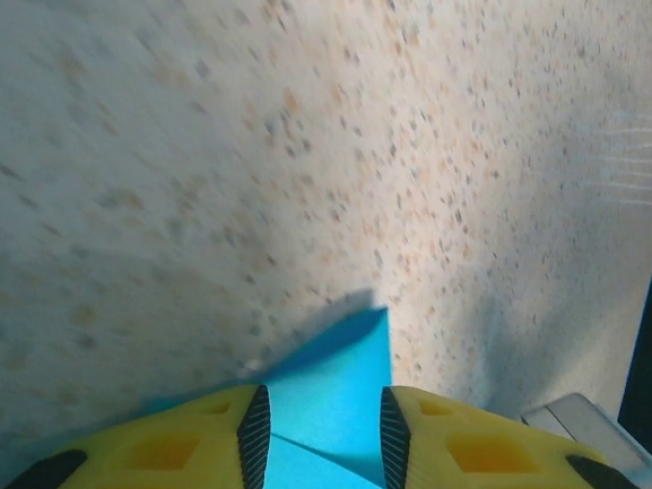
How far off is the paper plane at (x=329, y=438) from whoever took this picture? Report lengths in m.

Approximately 0.117m.

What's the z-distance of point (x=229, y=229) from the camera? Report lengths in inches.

Approximately 3.3in.

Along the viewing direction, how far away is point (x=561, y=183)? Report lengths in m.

Approximately 0.218m.

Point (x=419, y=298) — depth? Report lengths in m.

Approximately 0.140m.

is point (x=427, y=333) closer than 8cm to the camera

No.

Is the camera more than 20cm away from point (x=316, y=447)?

No.

